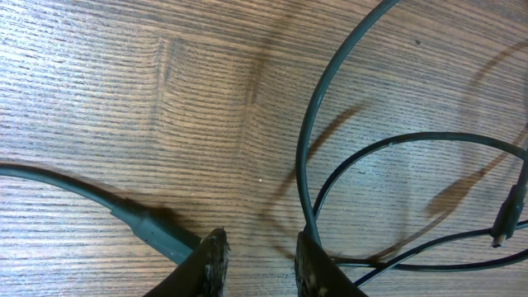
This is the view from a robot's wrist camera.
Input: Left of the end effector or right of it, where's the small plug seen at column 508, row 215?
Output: right
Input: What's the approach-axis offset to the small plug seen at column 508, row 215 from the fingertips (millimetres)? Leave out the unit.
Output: 51
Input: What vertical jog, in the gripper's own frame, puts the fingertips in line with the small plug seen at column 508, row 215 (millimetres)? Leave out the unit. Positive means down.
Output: 30
